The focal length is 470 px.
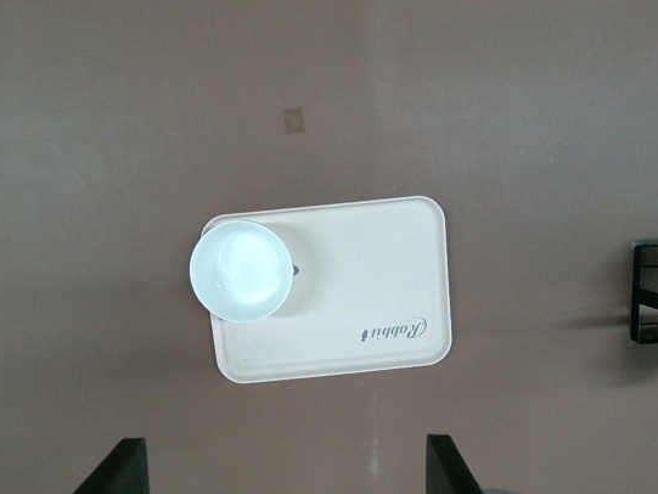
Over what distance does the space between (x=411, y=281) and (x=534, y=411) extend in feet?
0.825

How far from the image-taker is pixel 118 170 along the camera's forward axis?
0.581 meters

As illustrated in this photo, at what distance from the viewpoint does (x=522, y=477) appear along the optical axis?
645 millimetres

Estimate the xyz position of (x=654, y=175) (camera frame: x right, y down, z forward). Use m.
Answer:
(0.415, -0.090, 0.608)

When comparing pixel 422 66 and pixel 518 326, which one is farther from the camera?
pixel 518 326

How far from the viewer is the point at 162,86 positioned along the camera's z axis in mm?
573

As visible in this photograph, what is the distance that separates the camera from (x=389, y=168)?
0.594 m

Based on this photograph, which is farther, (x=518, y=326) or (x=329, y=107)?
(x=518, y=326)

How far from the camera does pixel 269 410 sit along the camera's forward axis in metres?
0.621

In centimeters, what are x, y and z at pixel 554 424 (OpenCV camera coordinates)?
(30.8, 24.3, 63.8)

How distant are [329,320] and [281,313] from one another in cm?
6.2

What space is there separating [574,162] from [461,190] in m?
0.147

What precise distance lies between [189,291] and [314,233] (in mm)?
178

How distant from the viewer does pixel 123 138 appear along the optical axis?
57.8 cm

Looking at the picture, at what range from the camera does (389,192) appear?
0.597m

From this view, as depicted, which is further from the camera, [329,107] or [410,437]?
[410,437]

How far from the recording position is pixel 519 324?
62.2 centimetres
